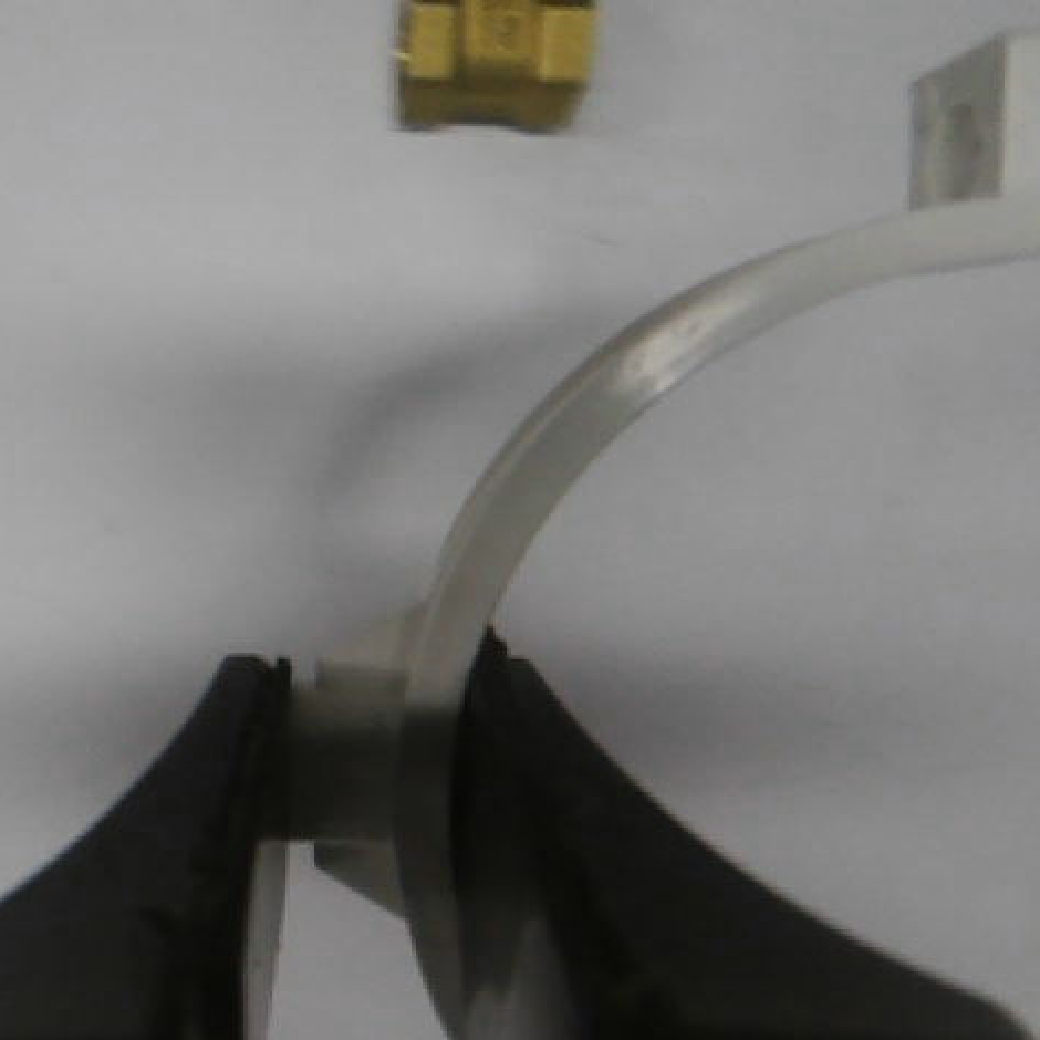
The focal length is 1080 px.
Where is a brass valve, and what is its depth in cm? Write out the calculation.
Location: (481, 60)
Opposite edges: (399, 65), (591, 65)
Span in the image = 591 - 399 = 192 px
Real span ~ 3.5 cm
Distance from the camera = focal length * real span / span in the image = 1080 * 3.5 / 192 = 19.7 cm
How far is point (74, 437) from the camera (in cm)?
21.4
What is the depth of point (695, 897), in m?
0.074
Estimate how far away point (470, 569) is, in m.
0.115
